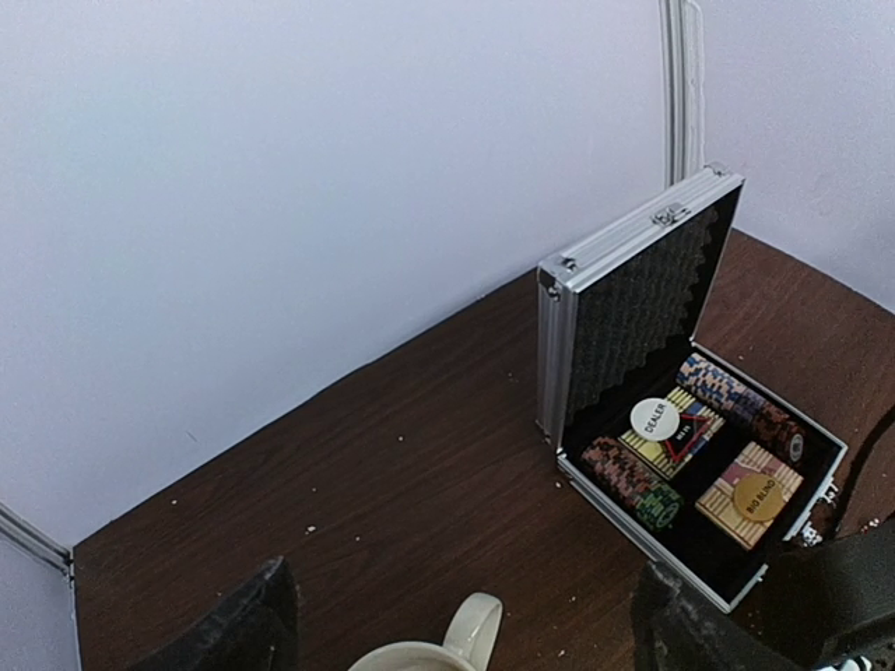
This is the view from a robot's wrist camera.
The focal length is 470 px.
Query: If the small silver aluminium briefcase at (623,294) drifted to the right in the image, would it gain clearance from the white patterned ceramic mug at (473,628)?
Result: yes
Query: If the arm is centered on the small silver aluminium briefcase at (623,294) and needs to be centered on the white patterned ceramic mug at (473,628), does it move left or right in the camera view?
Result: left
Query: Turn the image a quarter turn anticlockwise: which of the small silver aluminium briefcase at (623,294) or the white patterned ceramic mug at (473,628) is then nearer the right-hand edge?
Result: the white patterned ceramic mug
